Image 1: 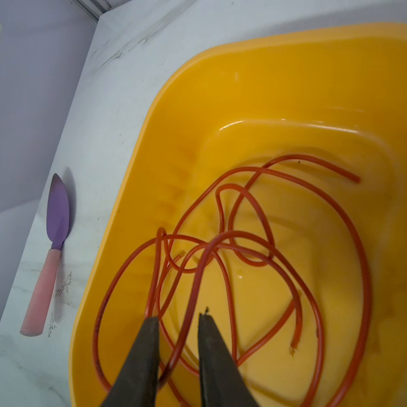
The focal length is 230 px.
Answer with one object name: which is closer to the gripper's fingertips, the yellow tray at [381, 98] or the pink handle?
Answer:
the yellow tray
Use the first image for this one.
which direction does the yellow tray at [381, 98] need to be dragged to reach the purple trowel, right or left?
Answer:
left
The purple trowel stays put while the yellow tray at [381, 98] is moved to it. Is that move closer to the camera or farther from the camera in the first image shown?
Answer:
farther
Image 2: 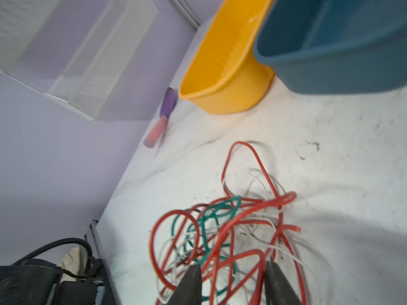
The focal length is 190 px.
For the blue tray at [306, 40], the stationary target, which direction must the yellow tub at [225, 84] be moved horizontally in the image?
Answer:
right
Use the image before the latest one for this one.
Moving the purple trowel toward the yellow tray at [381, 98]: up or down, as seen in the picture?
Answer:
up
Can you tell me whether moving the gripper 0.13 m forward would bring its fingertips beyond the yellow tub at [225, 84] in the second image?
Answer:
no
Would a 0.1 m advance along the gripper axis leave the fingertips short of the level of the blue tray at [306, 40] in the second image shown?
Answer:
yes
